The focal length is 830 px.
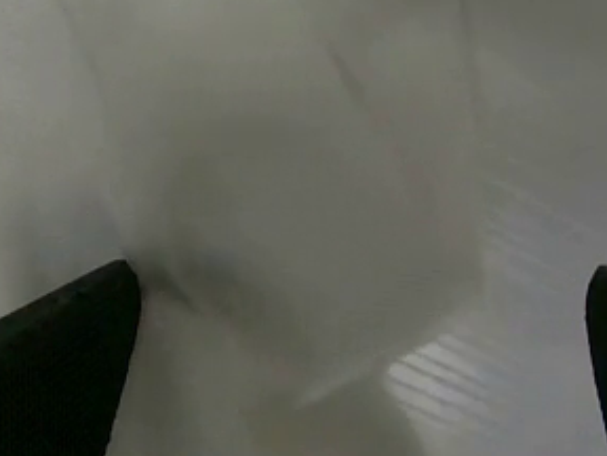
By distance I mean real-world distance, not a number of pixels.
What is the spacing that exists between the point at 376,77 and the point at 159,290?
0.221 feet

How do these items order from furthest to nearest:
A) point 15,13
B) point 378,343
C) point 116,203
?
point 378,343, point 116,203, point 15,13

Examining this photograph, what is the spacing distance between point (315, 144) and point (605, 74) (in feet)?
0.21

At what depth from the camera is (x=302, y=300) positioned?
0.627 ft

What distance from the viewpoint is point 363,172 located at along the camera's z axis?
0.18m

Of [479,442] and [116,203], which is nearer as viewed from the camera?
[116,203]

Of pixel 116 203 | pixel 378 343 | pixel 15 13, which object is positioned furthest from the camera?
pixel 378 343

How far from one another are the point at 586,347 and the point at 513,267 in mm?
34

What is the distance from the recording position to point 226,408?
0.673 feet

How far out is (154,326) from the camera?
0.19 m

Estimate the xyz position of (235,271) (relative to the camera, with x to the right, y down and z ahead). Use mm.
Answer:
(-15, 9, 186)

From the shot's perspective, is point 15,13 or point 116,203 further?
point 116,203

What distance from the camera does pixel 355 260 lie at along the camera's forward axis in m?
0.19

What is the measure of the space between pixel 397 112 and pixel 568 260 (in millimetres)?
59

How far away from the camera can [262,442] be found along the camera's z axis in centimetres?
21.1

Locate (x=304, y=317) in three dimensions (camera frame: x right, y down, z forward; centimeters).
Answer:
(0.1, 2.0, 19.3)

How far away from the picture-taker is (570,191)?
187mm

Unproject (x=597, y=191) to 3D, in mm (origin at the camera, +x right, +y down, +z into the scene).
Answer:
(69, -9, 187)

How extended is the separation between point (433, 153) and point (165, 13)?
0.206ft

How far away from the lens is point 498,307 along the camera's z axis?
20.0 centimetres

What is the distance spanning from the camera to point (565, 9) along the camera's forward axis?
0.543 ft

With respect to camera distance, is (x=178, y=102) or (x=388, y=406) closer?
(x=178, y=102)

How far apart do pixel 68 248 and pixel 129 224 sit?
1.4cm
